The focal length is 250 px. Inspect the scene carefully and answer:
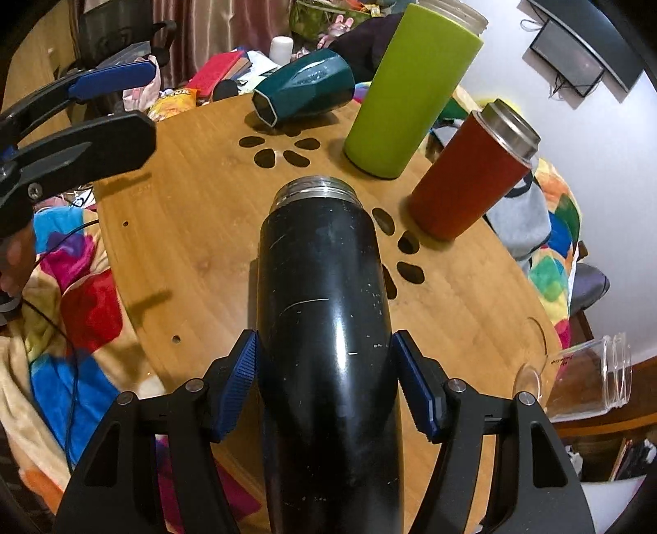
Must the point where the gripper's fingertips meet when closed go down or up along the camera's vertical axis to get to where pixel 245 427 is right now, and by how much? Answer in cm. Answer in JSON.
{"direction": "down", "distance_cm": 4.9}

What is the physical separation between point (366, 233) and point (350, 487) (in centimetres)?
10.8

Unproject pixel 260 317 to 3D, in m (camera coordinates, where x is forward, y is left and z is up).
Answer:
(0.107, 0.027, -0.019)

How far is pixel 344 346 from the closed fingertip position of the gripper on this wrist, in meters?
0.044

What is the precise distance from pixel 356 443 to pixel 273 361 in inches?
1.71

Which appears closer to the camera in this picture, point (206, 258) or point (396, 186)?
point (206, 258)

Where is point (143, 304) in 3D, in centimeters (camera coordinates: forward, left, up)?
(13.0, 11.2, -1.9)

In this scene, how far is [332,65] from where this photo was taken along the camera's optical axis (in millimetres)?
186

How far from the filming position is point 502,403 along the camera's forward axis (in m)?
0.062

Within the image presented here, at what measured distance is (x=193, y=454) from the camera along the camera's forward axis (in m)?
0.046

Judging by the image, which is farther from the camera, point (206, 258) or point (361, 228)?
point (206, 258)

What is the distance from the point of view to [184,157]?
0.600ft

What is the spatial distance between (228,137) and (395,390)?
0.784 feet

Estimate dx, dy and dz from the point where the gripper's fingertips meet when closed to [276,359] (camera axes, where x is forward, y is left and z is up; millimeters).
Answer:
(-38, 19, 4)

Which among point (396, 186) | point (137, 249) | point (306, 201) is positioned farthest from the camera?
point (396, 186)

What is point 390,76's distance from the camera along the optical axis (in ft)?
0.477

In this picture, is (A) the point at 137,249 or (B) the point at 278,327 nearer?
(B) the point at 278,327

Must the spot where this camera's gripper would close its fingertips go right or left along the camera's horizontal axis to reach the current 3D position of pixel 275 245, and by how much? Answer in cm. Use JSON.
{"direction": "left", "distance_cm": 2.2}

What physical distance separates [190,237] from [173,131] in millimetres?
138

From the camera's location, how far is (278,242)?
0.113 metres

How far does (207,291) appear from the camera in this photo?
14.4cm

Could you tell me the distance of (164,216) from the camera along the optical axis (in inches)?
6.18

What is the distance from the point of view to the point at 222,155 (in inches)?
7.59

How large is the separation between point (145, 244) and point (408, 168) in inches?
10.12

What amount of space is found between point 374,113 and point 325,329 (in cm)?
18.0

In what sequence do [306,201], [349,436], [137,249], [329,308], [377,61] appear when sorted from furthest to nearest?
1. [377,61]
2. [137,249]
3. [306,201]
4. [329,308]
5. [349,436]

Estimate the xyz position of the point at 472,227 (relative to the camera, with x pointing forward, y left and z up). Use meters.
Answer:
(0.237, -0.161, 0.049)
